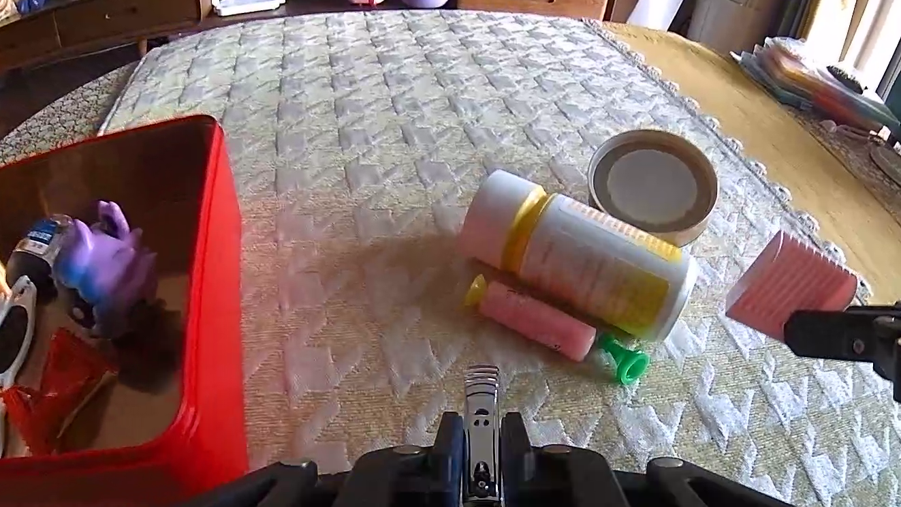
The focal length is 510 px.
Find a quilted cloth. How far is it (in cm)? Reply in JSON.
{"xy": [366, 127], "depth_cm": 33.1}
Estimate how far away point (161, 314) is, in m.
0.209
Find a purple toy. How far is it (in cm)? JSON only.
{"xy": [105, 268], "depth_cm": 16.2}
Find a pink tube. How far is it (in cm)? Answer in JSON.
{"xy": [536, 320], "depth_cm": 22.3}
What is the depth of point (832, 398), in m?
0.226
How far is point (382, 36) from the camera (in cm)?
44.9
